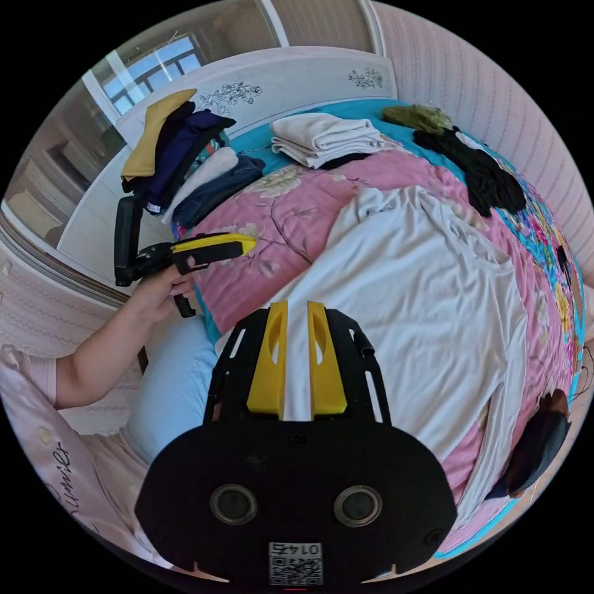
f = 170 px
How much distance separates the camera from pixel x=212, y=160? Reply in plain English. Pixel x=212, y=160 lies at roughly 424 millimeters from the camera.
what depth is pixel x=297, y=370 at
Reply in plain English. Pixel x=297, y=370 has a depth from the camera of 306 millimeters.
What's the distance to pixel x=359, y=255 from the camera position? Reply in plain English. From where the picture was taken, pixel x=359, y=255 is about 341 millimeters away.
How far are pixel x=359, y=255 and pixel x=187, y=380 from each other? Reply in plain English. The real-world distance between pixel x=359, y=255 and pixel x=187, y=380 is approximately 490 millimeters.
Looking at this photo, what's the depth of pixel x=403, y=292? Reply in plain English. The scene depth at pixel x=403, y=292 is 310 millimeters.
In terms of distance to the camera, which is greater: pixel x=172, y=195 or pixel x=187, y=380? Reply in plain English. In terms of distance to the camera, between pixel x=172, y=195 and pixel x=187, y=380 the larger belongs to pixel x=172, y=195.
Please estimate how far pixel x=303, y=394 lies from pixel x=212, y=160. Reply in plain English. The actual distance between pixel x=303, y=394 and pixel x=212, y=160 is close to 710 millimeters.
